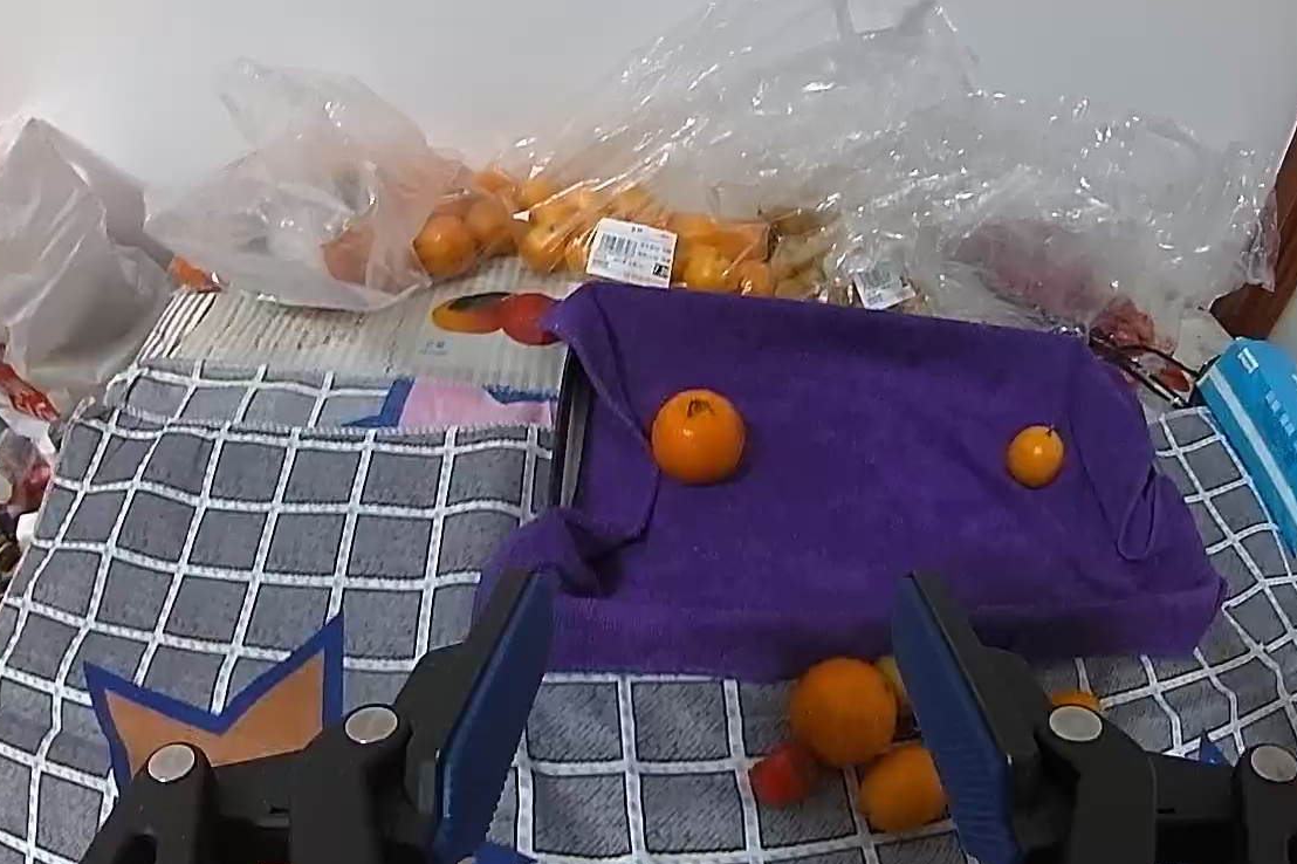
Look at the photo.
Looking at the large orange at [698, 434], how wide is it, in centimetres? around 4.3 centimetres
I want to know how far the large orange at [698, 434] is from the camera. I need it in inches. around 12.6 inches
